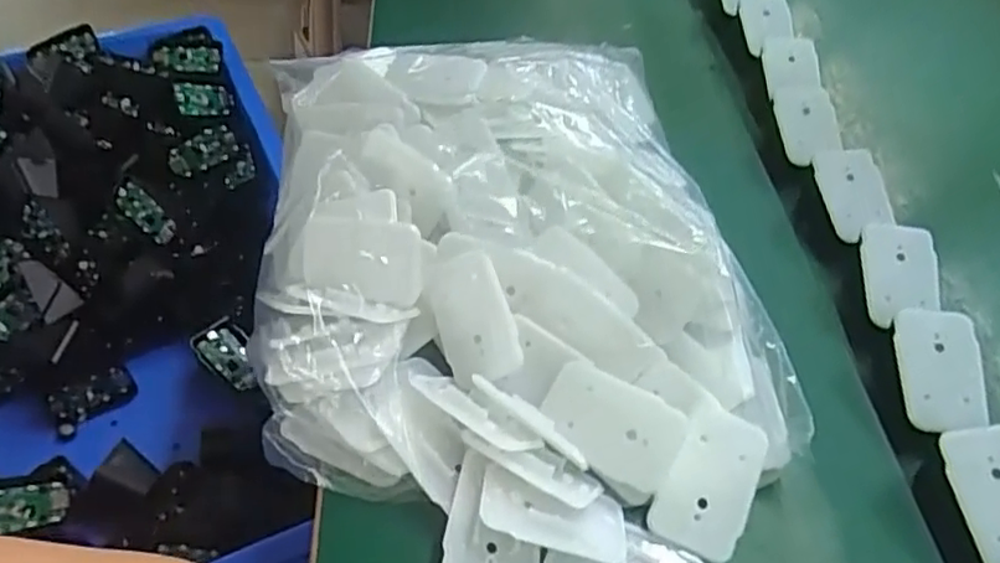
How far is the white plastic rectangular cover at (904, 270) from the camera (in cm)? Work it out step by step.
Edges: (885, 224), (885, 329)
Physical size ≈ 6.4 cm
Size in the image = 329 - 224 = 105 px
Focal length ≈ 730 px
Depth = focal length · physical size / size in the image = 730 · 6.4 / 105 = 44.5 cm
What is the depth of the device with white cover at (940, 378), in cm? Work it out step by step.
Edges: (920, 308), (940, 433)
Physical size ≈ 6.9 cm
Size in the image = √((940 - 920)² + (433 - 308)²) = 127 px
Depth = focal length · physical size / size in the image = 730 · 6.9 / 127 = 39.7 cm
